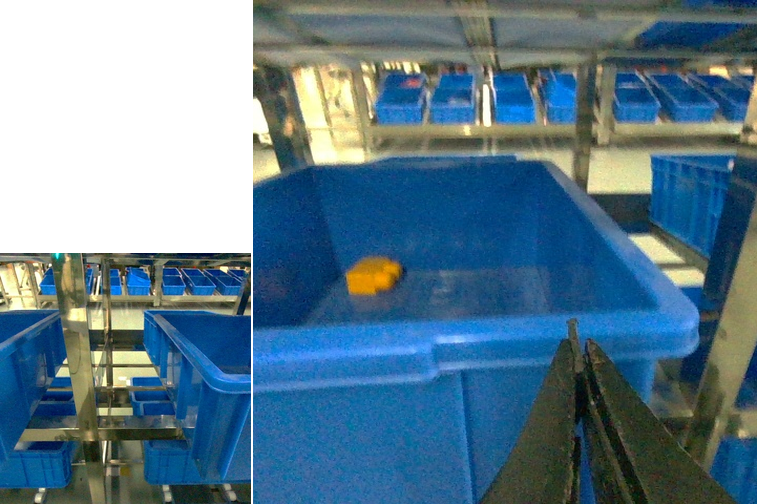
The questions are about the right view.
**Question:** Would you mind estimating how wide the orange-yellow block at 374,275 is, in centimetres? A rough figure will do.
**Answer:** 8 cm

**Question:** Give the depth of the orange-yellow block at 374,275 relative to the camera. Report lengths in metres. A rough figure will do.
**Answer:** 0.58 m

